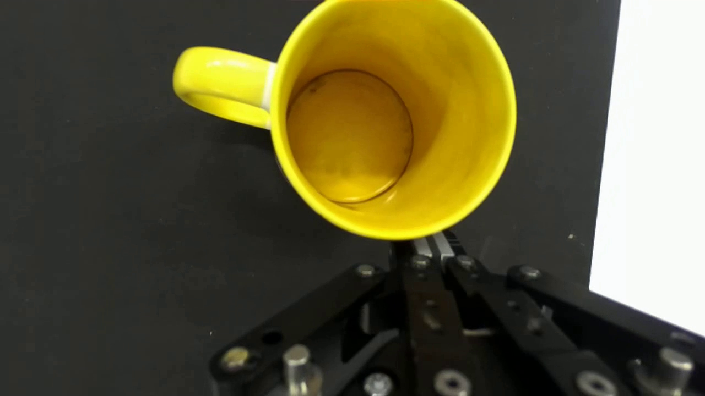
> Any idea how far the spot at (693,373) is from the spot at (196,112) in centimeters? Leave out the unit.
21.1
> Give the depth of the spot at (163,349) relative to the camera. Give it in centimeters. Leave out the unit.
20.3
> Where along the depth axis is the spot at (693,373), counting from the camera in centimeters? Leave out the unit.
8.3
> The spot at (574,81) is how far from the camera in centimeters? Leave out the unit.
24.0
